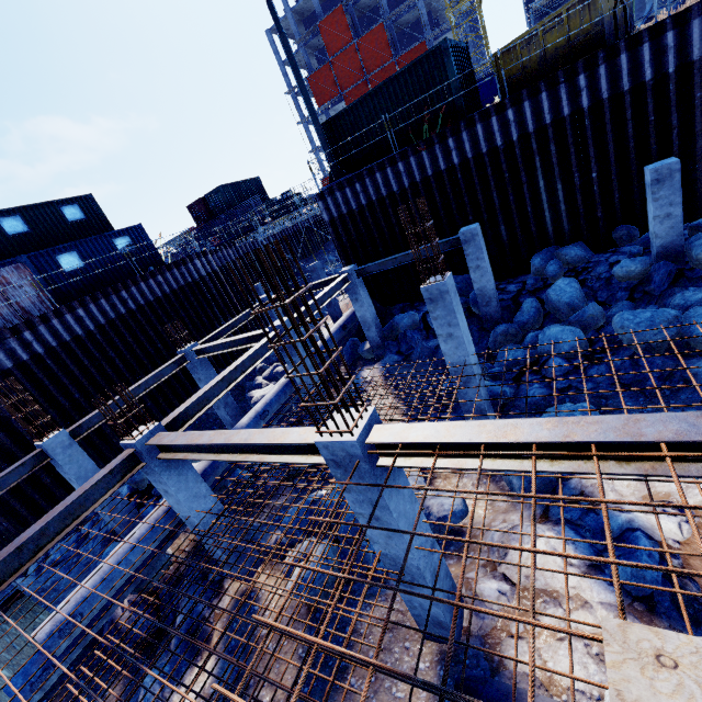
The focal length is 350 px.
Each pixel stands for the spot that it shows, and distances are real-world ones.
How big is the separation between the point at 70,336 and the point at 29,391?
8.28ft

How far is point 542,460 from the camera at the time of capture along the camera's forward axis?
11.0 feet

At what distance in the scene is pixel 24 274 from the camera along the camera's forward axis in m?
15.1

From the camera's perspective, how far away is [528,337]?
36.5 ft

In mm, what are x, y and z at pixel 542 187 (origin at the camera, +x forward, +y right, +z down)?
(12250, 6680, -5723)

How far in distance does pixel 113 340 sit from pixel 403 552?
1579 cm

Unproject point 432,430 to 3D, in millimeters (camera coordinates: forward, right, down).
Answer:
(3785, 881, 858)

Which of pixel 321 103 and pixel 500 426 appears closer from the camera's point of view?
pixel 500 426

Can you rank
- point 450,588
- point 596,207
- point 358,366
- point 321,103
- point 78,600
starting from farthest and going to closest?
point 321,103 → point 358,366 → point 596,207 → point 78,600 → point 450,588

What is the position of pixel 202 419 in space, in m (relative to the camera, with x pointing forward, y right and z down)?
(16.36, -6.93, 3.20)

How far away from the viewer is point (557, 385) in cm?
958

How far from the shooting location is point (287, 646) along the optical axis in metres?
6.59

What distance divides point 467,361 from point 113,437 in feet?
48.4

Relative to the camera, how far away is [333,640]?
20.9ft

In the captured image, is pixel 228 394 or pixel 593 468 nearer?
pixel 593 468

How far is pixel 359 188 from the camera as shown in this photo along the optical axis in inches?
585

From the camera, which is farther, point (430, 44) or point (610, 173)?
point (430, 44)

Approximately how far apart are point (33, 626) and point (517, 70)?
87.5 feet

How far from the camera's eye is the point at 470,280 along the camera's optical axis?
1464cm

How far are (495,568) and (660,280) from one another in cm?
927

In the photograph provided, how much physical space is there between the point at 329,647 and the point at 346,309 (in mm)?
22409

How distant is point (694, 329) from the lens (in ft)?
26.3

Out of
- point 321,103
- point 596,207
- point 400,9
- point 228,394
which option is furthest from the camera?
point 321,103
